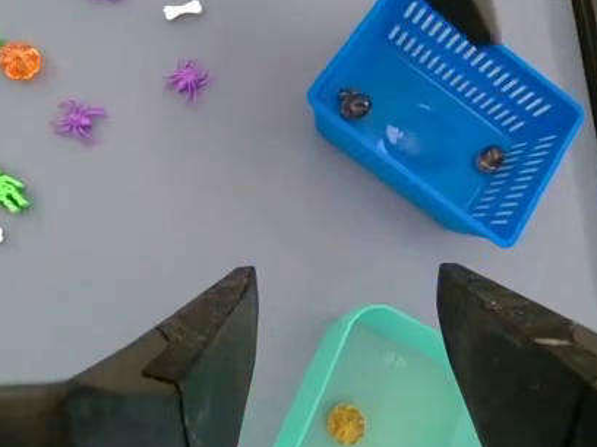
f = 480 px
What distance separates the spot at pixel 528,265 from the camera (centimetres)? The depth is 34.2cm.
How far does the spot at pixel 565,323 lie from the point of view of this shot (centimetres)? Somewhere near 7.4cm.
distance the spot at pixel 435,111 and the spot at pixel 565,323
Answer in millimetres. Roughly 294mm in a straight line.
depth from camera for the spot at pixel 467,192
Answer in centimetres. Depth: 34.0cm.
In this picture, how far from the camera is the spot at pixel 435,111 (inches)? Somewhere near 13.6in.
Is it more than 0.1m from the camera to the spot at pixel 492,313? No.
